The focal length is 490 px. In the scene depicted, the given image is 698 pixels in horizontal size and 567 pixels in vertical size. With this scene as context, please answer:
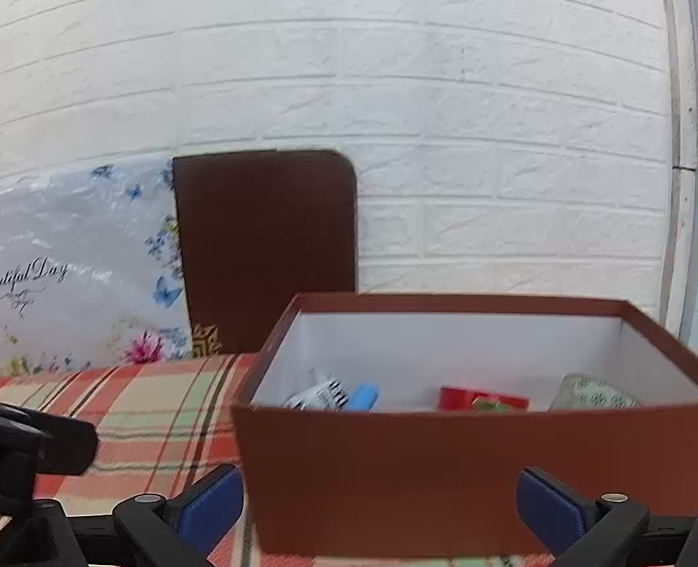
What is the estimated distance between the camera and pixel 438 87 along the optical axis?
532 millimetres

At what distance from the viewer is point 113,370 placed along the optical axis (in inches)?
19.70

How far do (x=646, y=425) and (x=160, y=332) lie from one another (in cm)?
49.3

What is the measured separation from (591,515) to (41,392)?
532mm

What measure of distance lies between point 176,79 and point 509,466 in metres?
0.516

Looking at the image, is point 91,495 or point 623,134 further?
point 623,134

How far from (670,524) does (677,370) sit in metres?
0.252

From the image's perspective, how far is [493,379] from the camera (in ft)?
1.205

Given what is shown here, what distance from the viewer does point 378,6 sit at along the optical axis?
1.660 ft

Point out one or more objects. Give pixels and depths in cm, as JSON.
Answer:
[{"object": "white brick wall", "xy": [379, 91], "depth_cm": 52.5}]

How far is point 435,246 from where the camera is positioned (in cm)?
56.7

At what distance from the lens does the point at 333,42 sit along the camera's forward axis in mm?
510

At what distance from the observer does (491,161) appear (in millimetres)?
559

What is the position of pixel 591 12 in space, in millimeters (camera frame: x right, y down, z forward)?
(316, -389, 528)

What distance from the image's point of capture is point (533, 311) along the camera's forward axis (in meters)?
0.363

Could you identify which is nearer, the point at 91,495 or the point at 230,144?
the point at 91,495

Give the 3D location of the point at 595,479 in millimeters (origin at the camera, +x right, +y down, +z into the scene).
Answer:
(121, 94, 199)

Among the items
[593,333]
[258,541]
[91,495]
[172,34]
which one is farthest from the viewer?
[172,34]
